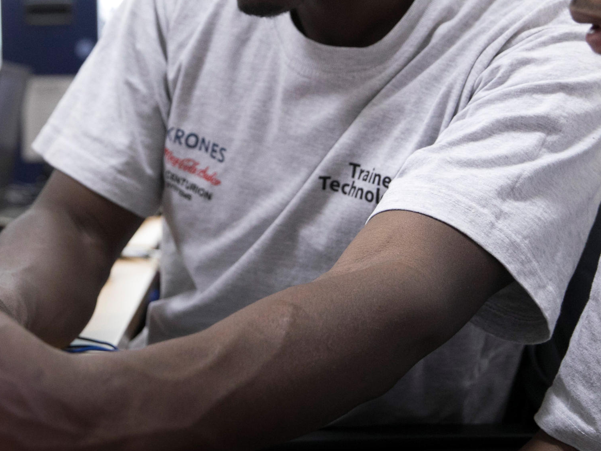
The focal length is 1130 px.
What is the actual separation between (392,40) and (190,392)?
0.57 meters

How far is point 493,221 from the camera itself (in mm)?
1013

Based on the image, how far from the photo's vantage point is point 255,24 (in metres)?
1.35

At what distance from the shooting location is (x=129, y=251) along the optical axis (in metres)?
2.11

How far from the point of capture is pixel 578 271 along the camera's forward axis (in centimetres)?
120

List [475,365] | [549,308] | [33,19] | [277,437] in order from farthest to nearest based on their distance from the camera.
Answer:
[33,19]
[475,365]
[549,308]
[277,437]

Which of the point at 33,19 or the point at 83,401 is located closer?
the point at 83,401

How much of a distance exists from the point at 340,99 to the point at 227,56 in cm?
17

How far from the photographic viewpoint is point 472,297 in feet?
3.30

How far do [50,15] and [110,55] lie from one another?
5.17 ft

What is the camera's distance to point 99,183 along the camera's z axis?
52.9 inches

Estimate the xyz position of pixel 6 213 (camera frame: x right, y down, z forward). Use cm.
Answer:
(-62, -2, 234)

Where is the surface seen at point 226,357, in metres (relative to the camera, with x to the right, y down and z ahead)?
(-0.05, 0.10, 0.83)

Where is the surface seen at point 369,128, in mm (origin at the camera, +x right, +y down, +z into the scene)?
(72, -104, 1226)

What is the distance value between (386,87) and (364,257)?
0.31 meters

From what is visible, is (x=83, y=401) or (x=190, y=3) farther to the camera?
(x=190, y=3)

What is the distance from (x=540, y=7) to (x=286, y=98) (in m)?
0.29

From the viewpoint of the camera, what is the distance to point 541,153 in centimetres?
107

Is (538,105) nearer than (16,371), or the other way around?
(16,371)

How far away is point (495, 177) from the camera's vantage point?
103 centimetres

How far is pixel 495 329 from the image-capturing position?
1.12 m

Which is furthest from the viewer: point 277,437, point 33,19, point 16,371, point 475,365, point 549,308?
point 33,19

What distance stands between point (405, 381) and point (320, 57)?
36 centimetres
